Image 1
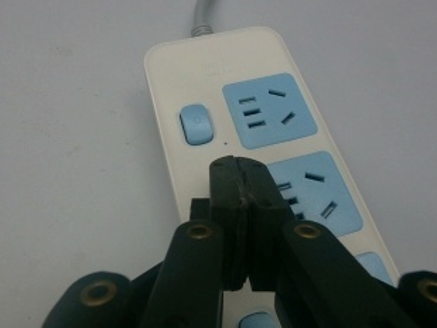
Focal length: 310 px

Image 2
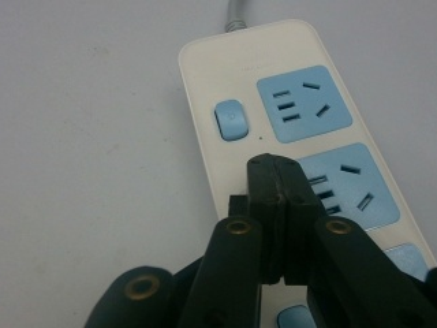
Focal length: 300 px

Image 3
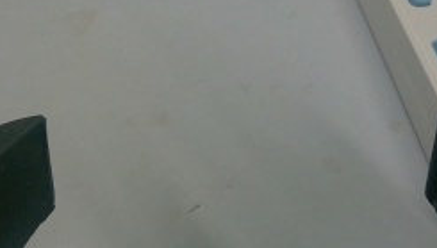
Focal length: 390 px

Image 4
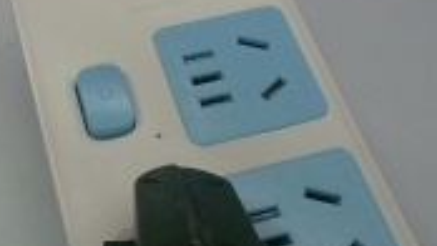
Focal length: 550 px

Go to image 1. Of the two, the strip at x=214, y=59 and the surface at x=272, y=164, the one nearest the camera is the surface at x=272, y=164.
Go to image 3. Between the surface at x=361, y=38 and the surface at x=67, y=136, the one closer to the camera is the surface at x=67, y=136.
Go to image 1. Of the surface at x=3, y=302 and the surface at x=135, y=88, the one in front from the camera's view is the surface at x=3, y=302.
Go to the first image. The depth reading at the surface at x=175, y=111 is 134 millimetres.
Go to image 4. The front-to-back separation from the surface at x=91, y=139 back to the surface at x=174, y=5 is 23 millimetres.
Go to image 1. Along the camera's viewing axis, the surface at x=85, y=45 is 184 millimetres out.
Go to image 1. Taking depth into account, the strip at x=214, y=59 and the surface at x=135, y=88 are 53 millimetres apart.
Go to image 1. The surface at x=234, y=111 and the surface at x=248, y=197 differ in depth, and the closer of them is the surface at x=248, y=197.
